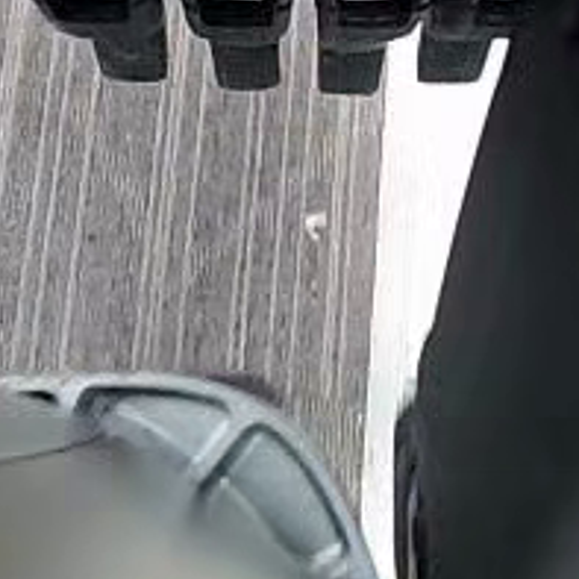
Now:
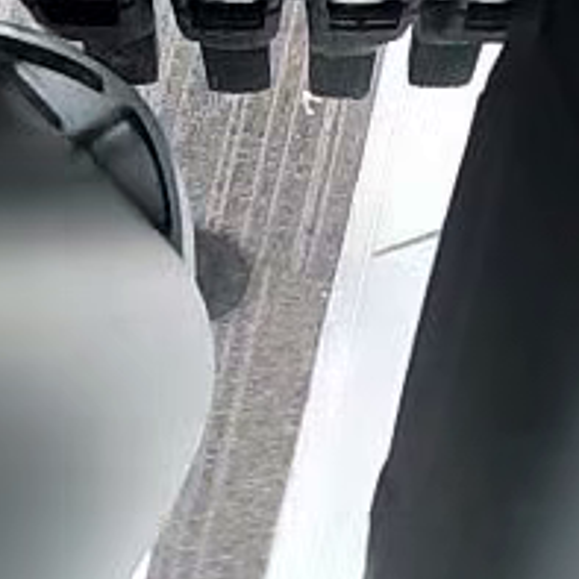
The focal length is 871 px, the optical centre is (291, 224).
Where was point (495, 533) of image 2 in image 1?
on the gripper
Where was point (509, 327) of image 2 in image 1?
on the gripper
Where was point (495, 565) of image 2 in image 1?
on the gripper
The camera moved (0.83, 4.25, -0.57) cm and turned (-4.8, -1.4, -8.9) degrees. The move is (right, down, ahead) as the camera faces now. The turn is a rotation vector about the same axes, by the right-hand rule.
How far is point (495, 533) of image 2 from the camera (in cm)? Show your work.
Match in image 1: it moves with the camera, so can't triangulate
Depth ≈ 6.2 cm
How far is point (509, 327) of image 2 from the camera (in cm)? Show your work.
Match in image 1: it moves with the camera, so can't triangulate
Depth ≈ 6.0 cm
